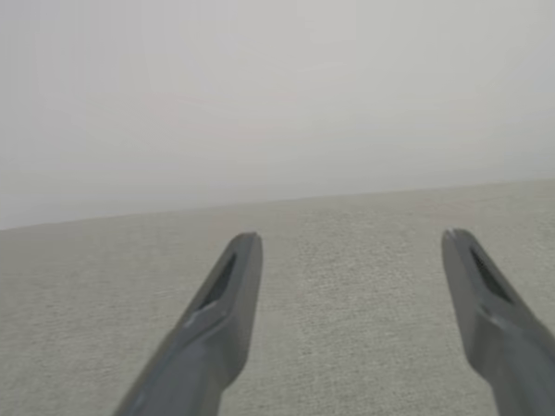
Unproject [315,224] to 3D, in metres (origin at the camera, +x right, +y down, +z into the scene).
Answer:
(0.032, 0.013, 0.379)

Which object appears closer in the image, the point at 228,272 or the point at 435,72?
the point at 228,272

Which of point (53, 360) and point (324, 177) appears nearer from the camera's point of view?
point (53, 360)

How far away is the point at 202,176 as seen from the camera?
60.5 cm

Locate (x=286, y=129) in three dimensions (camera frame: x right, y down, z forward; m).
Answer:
(0.011, -0.098, 0.576)

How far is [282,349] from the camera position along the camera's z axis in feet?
0.889

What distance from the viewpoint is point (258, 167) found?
602 mm

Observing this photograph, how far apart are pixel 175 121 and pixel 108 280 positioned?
26.2cm

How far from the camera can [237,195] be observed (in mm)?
620

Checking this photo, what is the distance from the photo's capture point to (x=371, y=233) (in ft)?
1.177

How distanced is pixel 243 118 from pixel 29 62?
0.762 feet

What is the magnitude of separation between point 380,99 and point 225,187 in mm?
230

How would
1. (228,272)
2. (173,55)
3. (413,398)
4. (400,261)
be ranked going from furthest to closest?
(173,55) → (400,261) → (413,398) → (228,272)

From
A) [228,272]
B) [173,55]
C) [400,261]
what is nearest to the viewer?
[228,272]

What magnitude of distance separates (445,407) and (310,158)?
1.346ft

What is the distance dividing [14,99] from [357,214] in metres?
0.409

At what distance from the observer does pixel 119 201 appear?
620 mm

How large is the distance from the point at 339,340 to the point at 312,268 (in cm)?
7.1

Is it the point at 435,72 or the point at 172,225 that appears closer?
the point at 172,225

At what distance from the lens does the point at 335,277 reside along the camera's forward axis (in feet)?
1.040

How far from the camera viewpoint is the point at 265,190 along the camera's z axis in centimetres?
62.0

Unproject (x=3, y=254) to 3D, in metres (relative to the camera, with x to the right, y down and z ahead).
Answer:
(-0.220, 0.037, 0.412)

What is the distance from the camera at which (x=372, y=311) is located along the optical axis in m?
0.285
